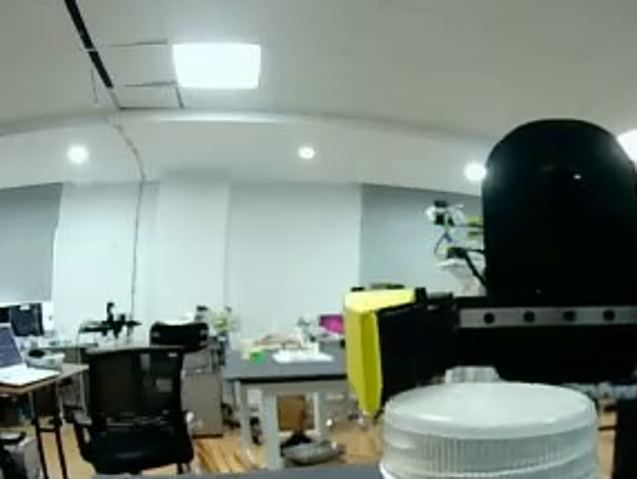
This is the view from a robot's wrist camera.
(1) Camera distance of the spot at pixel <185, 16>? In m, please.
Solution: Measured from the camera, the spot at pixel <185, 16> is 1.98 meters away.
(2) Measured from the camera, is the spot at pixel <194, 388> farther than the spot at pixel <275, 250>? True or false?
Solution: false
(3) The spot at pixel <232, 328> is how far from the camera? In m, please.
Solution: The estimated depth of the spot at pixel <232, 328> from the camera is 3.45 meters.
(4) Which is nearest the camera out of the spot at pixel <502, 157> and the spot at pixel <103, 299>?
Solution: Weighing the spot at pixel <502, 157> against the spot at pixel <103, 299> for camera distance, the nearer is the spot at pixel <502, 157>.
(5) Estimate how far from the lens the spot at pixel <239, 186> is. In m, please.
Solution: The distance between the lens and the spot at pixel <239, 186> is 3.87 meters.
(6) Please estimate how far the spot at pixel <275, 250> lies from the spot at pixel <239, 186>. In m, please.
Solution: As the crow flies, the spot at pixel <275, 250> to the spot at pixel <239, 186> is 0.62 meters.
